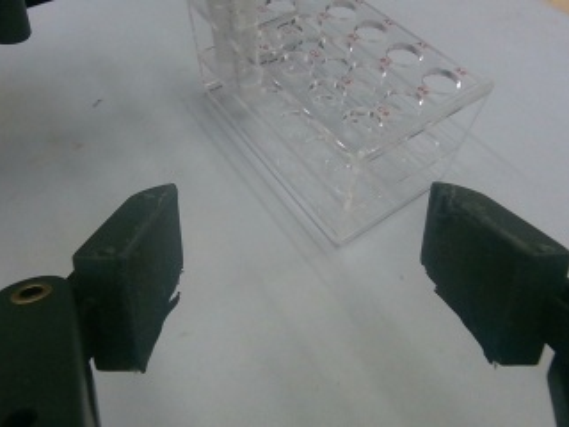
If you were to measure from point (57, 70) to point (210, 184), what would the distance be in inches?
6.53

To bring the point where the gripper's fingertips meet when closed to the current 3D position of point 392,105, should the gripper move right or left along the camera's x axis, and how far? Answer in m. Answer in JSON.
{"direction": "right", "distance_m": 0.041}

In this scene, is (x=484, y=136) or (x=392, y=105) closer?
(x=392, y=105)

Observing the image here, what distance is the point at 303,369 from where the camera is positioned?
0.574 ft

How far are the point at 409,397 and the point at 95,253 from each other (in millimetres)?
152

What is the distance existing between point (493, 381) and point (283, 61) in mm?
176

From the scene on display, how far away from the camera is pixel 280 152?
231mm

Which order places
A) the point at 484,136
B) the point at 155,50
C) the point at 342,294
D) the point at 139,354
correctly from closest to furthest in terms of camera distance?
1. the point at 139,354
2. the point at 342,294
3. the point at 484,136
4. the point at 155,50

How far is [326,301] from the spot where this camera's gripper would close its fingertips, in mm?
89

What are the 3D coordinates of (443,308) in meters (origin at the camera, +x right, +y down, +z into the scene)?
(0.078, 0.047, 0.191)

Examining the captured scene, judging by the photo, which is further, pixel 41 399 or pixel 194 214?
pixel 194 214

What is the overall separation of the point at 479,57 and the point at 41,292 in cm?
32.7

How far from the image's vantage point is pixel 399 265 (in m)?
0.203

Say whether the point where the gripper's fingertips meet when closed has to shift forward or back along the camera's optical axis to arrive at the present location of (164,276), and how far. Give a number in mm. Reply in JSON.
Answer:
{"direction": "back", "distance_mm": 24}

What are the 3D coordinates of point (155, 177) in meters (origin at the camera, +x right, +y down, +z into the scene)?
(-0.079, -0.022, 0.233)

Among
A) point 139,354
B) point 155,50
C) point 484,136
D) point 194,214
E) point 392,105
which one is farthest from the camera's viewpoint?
point 155,50

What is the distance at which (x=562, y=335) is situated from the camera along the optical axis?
71 millimetres

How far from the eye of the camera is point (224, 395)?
0.169 meters

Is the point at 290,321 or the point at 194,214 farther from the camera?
the point at 194,214

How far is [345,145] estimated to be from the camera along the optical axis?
0.515ft

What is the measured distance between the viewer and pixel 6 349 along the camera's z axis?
5.5 centimetres

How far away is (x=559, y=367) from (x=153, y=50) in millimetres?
315

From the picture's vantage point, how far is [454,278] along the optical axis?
9.2 centimetres

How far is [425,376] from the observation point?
17.4 cm

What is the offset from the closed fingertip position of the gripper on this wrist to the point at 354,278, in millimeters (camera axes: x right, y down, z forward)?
(30, 25, 87)

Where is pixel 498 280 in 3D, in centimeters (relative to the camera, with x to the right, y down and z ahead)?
(4.3, 1.3, 7.9)

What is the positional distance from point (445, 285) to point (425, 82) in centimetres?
11.5
